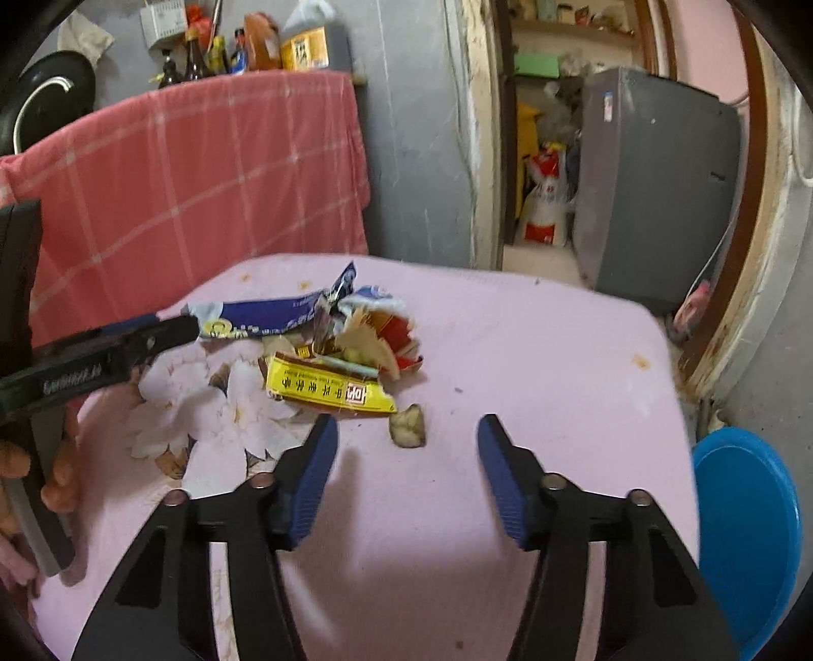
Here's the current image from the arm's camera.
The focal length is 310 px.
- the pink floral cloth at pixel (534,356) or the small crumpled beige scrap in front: the small crumpled beige scrap
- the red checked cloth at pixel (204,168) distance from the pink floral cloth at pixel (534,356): 37 centimeters
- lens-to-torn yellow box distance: 15 centimeters
